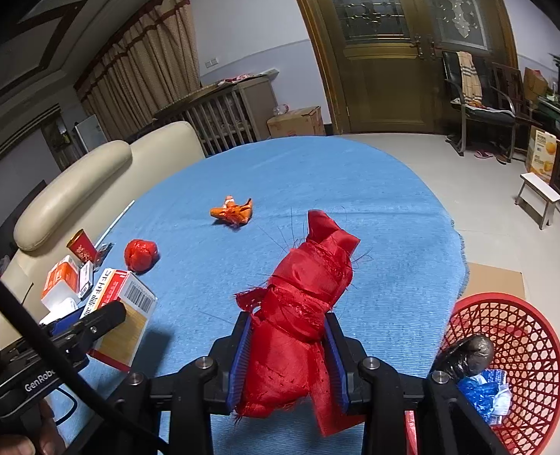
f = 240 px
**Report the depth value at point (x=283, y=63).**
82.2 inches

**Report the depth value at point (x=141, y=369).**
8.1 inches

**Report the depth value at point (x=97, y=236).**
23.6 inches

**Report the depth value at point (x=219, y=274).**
11.7 inches

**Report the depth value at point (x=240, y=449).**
4.9 inches

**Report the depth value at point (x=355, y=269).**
9.5 inches

